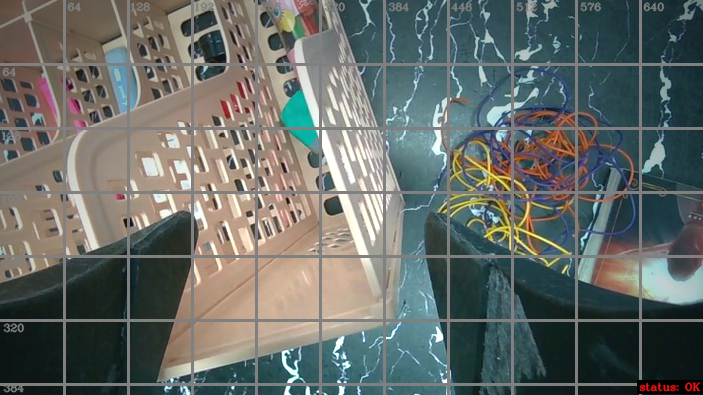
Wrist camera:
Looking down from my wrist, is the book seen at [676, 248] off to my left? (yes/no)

No

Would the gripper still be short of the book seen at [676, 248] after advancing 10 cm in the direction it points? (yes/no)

No

